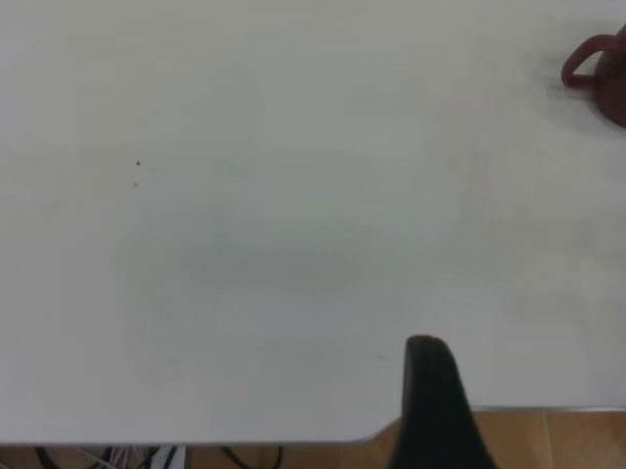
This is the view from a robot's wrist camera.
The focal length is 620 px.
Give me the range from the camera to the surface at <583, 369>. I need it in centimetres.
47.8cm.

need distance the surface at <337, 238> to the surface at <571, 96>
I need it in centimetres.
26.6cm.

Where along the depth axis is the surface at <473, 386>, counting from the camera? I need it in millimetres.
472mm.

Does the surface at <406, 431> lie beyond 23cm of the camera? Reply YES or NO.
NO.

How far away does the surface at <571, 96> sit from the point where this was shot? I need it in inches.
23.1in.

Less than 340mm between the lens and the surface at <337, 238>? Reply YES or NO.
NO.

